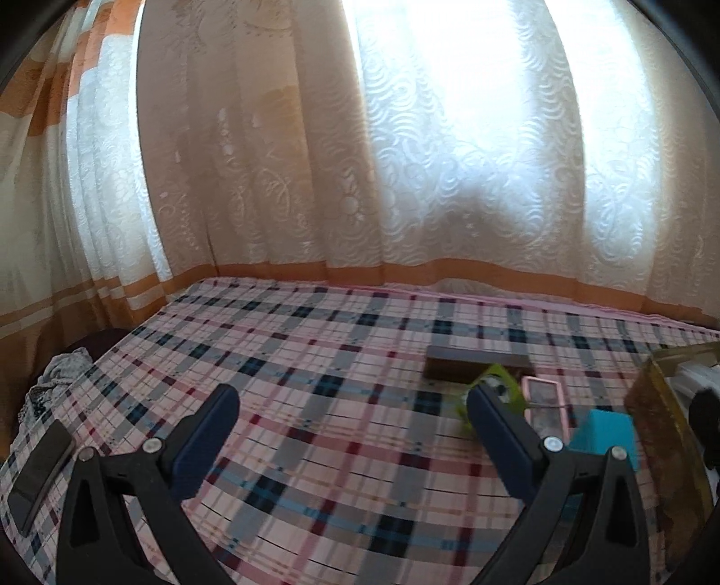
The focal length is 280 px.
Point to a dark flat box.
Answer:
[477,362]

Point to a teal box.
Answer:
(605, 432)

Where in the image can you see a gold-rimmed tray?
[653,396]

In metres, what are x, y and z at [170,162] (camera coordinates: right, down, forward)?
(-0.316, -0.254, 0.353)

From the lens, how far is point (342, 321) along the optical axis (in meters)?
0.313

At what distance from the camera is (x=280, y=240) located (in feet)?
1.307

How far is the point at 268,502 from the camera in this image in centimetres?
13.5

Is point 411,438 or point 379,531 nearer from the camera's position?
point 379,531

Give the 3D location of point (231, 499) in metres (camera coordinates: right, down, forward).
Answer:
(-0.079, 0.125, 0.134)

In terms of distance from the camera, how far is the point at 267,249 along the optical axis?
1.368 feet

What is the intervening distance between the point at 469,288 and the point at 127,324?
914mm

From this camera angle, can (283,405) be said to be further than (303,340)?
No

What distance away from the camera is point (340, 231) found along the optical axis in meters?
0.357

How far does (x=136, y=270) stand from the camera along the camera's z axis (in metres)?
0.488

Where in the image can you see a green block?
(497, 383)

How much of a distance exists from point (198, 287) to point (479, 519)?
51.4 cm

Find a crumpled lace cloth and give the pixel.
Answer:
(59,374)

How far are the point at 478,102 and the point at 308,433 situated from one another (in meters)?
0.386

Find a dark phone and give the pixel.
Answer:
(38,473)

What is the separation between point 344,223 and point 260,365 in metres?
0.206

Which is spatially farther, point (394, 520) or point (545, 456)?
point (394, 520)

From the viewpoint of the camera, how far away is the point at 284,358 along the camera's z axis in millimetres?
263

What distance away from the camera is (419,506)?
128 mm
